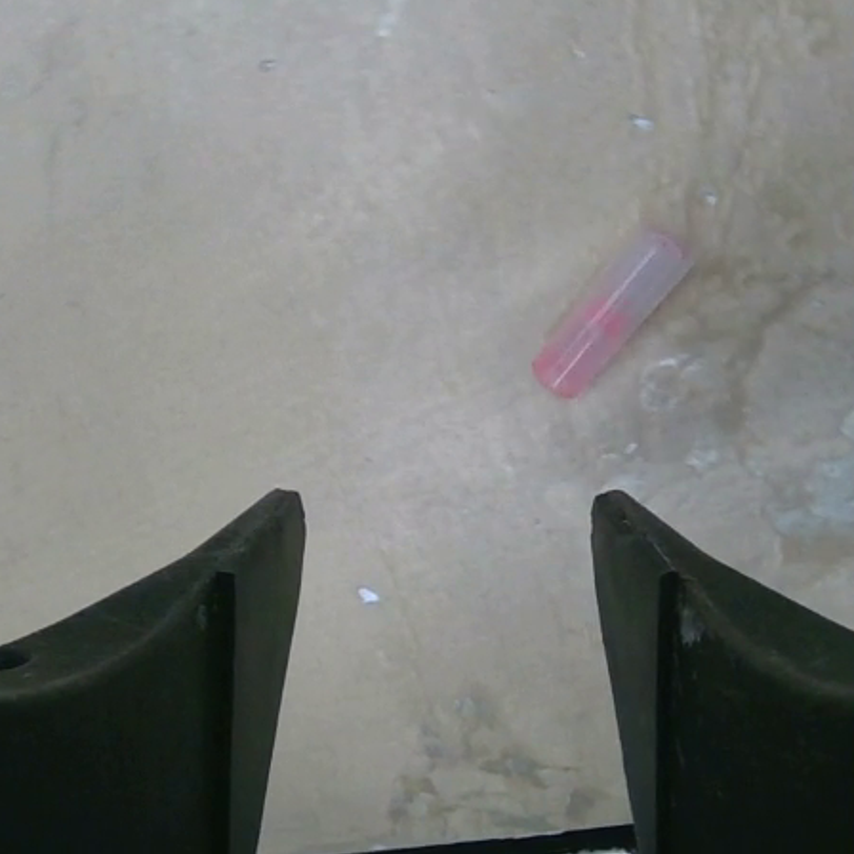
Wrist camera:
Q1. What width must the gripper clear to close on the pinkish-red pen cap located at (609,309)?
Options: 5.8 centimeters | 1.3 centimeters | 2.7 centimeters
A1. 1.3 centimeters

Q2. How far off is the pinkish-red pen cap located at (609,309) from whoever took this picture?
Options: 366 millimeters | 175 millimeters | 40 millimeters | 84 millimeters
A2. 175 millimeters

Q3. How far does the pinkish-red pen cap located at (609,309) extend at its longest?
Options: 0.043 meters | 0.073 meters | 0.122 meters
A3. 0.043 meters

